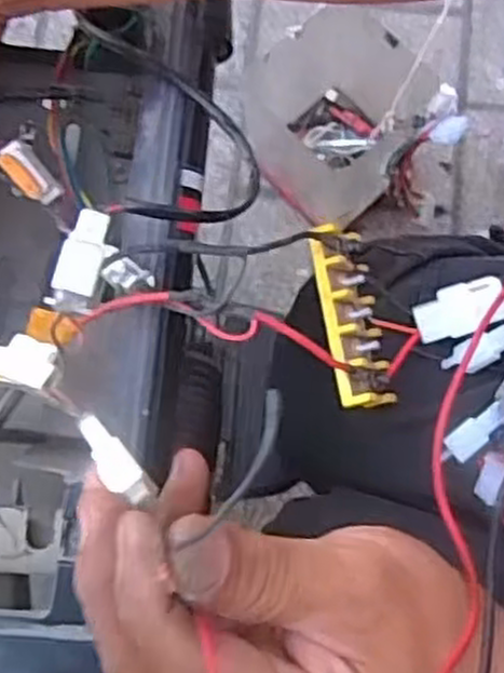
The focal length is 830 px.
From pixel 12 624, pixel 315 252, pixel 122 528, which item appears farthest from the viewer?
pixel 315 252

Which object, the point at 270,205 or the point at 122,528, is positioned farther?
the point at 270,205

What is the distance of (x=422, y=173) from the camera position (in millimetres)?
858

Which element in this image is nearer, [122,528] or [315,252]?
[122,528]

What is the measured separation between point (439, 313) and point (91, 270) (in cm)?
16.4

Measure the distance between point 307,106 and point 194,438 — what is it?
1.417 ft

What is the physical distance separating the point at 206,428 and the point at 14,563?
24.9cm

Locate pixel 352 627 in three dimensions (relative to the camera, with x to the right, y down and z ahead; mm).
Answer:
(31, 87, 255)

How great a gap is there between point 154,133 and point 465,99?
2.050 feet

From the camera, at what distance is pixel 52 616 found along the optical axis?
0.32 metres

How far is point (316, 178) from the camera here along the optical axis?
2.681 ft

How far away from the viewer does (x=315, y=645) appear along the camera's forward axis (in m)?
0.26

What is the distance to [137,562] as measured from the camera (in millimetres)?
231

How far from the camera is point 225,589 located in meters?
0.24

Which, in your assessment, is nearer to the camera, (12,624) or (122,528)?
(122,528)

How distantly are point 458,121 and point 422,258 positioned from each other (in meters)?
0.33

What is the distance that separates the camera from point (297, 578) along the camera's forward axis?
252mm

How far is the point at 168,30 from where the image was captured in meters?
0.34

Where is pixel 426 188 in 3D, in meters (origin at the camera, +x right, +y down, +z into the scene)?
(0.184, -0.156, 0.855)

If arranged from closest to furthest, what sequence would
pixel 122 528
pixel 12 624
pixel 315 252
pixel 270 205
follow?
1. pixel 122 528
2. pixel 12 624
3. pixel 315 252
4. pixel 270 205

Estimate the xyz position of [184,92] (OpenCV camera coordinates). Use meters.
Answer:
(-0.027, -0.098, 0.328)

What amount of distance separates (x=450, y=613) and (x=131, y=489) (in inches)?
4.23

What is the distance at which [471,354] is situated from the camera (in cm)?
36.6
